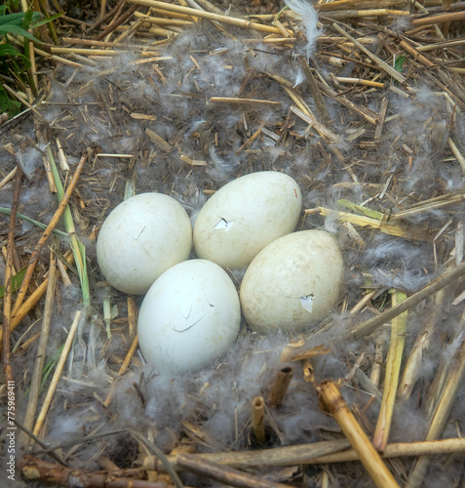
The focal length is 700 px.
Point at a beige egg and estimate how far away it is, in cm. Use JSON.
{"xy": [247, 218], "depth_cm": 56.6}
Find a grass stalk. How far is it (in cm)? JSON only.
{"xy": [391, 374], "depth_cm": 48.6}
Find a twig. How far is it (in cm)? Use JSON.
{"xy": [41, 350], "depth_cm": 53.1}
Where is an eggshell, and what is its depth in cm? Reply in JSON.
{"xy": [188, 317], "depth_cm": 52.2}
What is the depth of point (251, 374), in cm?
50.3
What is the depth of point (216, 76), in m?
0.649
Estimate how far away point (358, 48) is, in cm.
64.6
